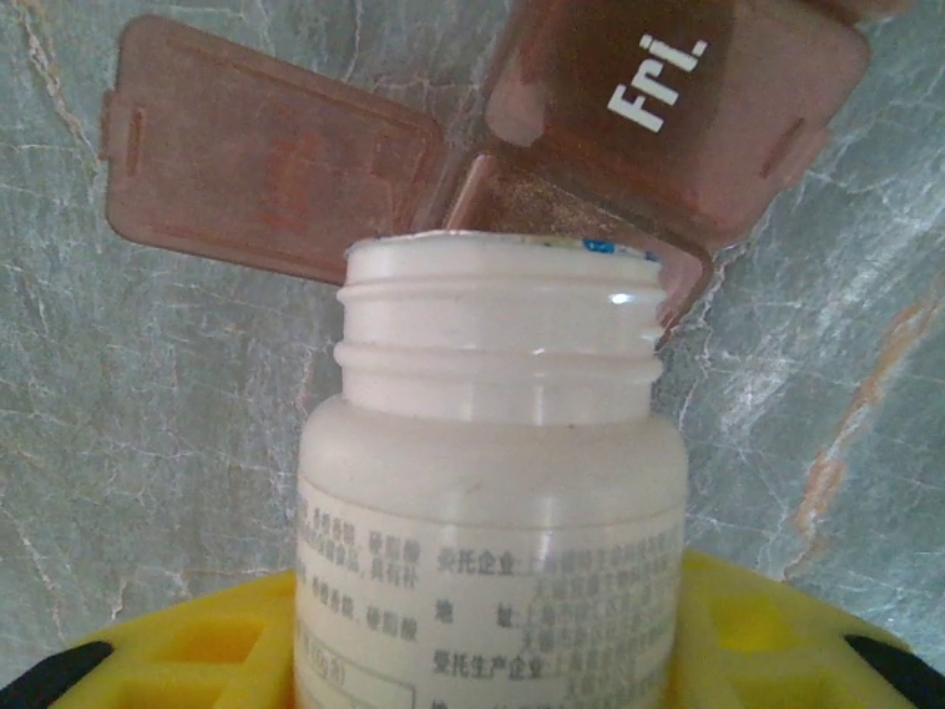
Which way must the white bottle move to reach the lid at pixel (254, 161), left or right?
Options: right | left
left

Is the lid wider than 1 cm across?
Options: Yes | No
Yes

